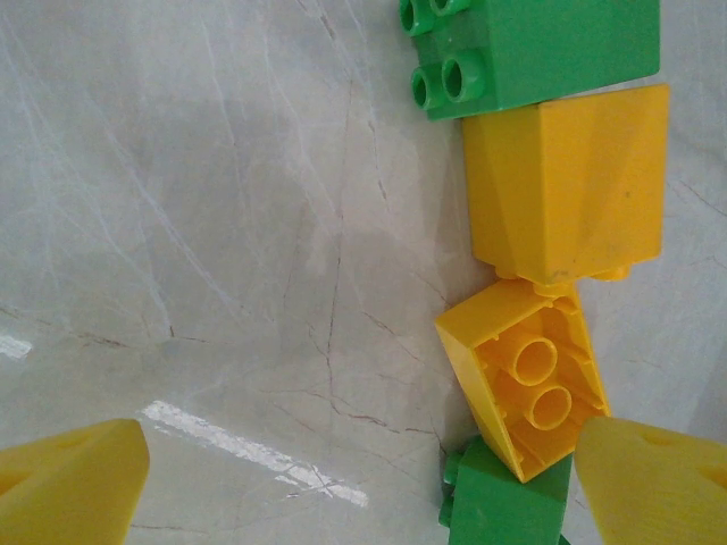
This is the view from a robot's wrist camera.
1. Say someone nudges the green brick located at (534,51) straight away from the middle of the picture. Would it slide left or right?
right
2. Ranking the objects by how close they appear to the image's bottom edge, closest first, does the upturned yellow brick located at (528,386) rank above the green brick located at (534,51)?
yes
3. If this image were displayed normally, would the upturned yellow brick located at (528,386) show up on the right or left half?
right
